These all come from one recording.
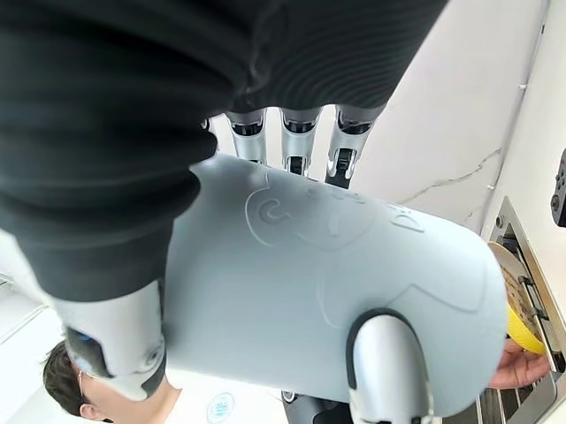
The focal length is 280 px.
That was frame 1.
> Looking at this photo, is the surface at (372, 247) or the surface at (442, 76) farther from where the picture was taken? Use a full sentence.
Given the surface at (372, 247) and the surface at (442, 76), the farther one from the lens is the surface at (442, 76).
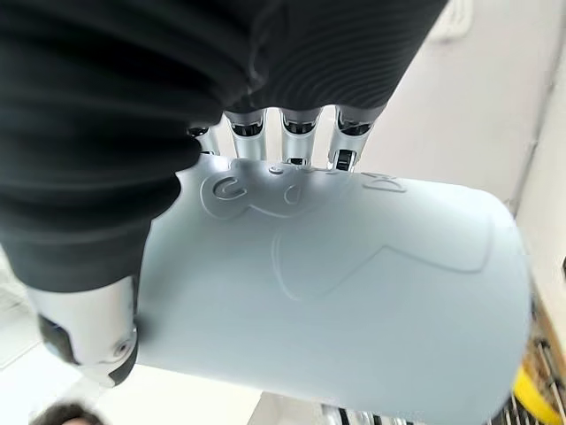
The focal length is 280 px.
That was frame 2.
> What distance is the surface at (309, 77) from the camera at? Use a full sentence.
The surface at (309, 77) appears at a camera distance of 73 mm.
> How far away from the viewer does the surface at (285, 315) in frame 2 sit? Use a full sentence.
In camera coordinates, the surface at (285, 315) in frame 2 has a depth of 88 mm.
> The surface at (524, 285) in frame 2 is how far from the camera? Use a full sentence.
The estimated depth of the surface at (524, 285) in frame 2 from the camera is 83 mm.
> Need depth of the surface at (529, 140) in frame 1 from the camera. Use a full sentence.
The distance from the camera to the surface at (529, 140) in frame 1 is 478 mm.
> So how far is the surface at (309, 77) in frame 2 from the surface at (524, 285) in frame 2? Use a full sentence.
The 3D distance between the surface at (309, 77) in frame 2 and the surface at (524, 285) in frame 2 comes to 87 mm.
